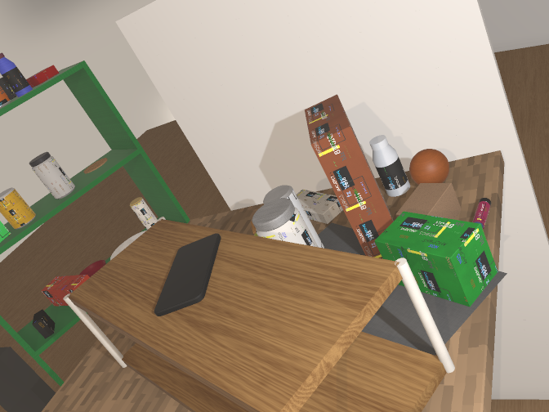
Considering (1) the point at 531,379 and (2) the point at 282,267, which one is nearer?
(2) the point at 282,267

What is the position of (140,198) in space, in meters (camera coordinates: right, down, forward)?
(-0.495, -0.029, 1.986)

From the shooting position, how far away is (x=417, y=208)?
0.782 meters

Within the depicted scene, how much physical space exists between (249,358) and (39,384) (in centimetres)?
171.5

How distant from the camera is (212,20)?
1136mm

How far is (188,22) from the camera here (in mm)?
1160

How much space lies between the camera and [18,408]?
206.0 centimetres

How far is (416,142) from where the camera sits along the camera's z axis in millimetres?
1133

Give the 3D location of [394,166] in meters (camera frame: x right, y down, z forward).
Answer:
(0.207, -0.069, 0.914)

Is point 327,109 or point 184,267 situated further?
point 327,109

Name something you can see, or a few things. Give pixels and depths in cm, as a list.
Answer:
- box (348,172): 74.5 cm
- bottle (389,167): 91.3 cm
- phone (189,275): 68.7 cm

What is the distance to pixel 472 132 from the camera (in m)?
1.073

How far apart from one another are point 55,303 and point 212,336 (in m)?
1.476

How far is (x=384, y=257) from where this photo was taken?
0.724m

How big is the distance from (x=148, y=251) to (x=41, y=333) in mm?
1059

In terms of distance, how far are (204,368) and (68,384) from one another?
522 millimetres

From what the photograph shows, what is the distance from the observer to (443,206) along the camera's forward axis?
30.81 inches
